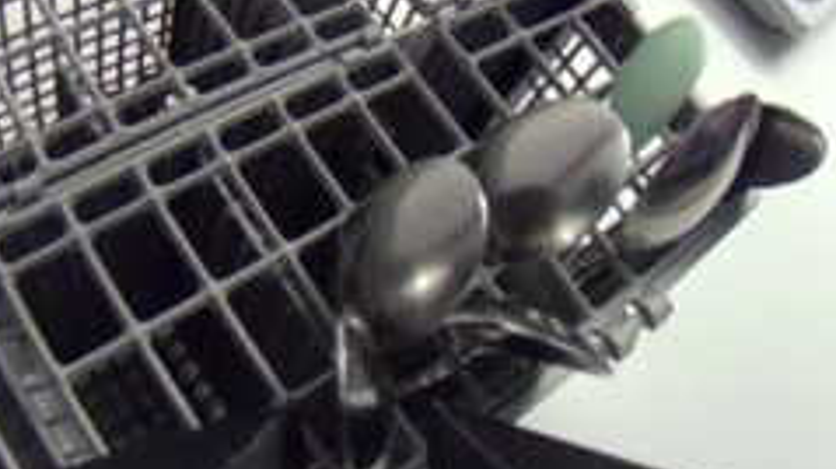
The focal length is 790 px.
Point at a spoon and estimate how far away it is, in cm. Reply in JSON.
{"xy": [414, 250], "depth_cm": 11.6}
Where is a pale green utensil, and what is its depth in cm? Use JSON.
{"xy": [669, 64], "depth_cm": 14.8}
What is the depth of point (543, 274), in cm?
14.7
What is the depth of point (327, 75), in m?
0.149
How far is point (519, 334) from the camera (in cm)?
13.4
